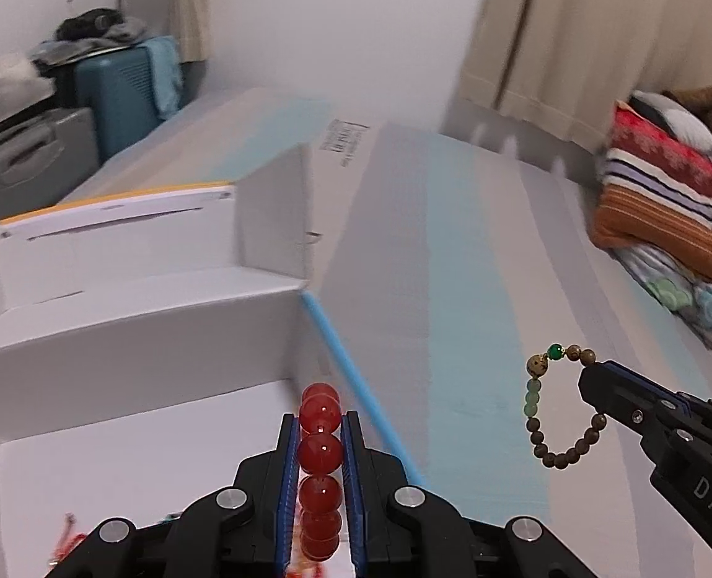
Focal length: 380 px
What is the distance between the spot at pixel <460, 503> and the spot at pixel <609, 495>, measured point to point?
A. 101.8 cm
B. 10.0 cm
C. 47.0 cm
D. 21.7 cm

D. 21.7 cm

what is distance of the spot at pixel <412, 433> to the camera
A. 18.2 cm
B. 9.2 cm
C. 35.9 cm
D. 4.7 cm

C. 35.9 cm

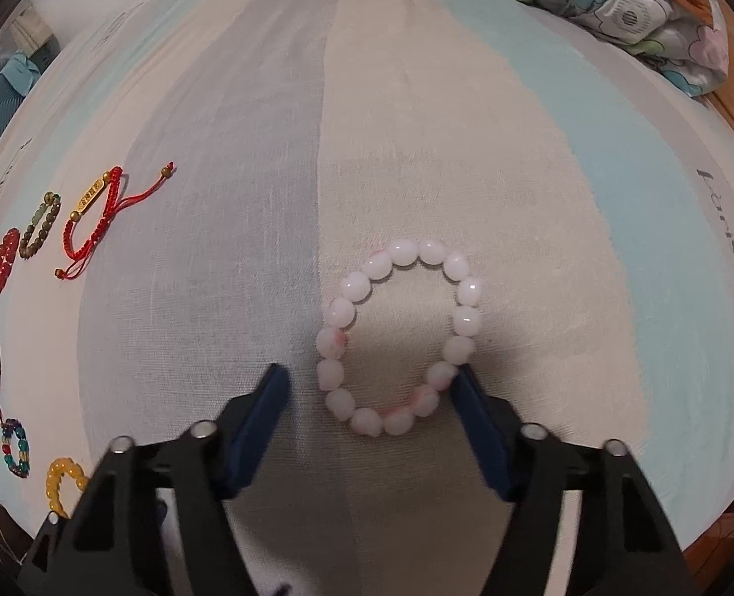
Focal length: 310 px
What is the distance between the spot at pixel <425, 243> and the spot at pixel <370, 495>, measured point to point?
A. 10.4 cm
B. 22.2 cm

A. 10.4 cm

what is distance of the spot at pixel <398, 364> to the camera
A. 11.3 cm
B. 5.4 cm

A. 11.3 cm

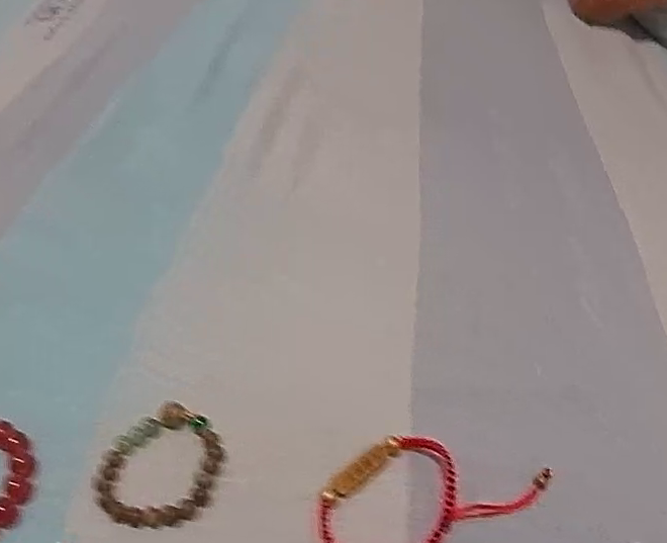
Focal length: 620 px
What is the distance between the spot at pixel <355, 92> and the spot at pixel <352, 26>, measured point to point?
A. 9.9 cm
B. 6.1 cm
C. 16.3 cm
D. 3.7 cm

C. 16.3 cm

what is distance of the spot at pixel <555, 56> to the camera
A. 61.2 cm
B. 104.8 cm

A. 61.2 cm

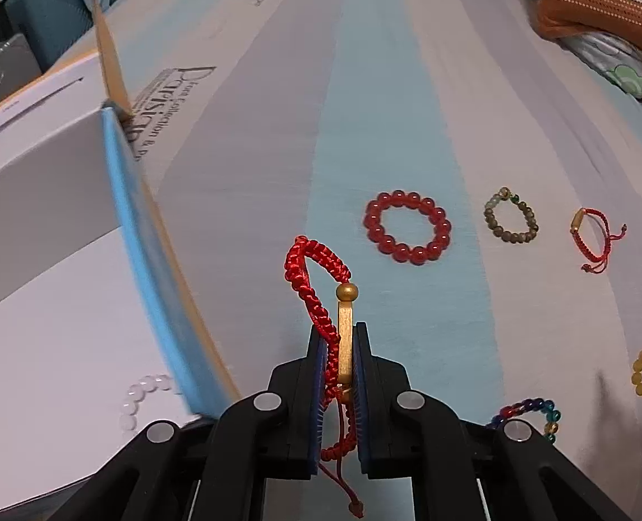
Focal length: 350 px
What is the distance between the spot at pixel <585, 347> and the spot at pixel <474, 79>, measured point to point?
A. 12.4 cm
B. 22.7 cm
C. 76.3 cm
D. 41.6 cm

D. 41.6 cm

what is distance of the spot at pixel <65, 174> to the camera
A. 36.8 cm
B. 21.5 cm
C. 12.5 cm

B. 21.5 cm

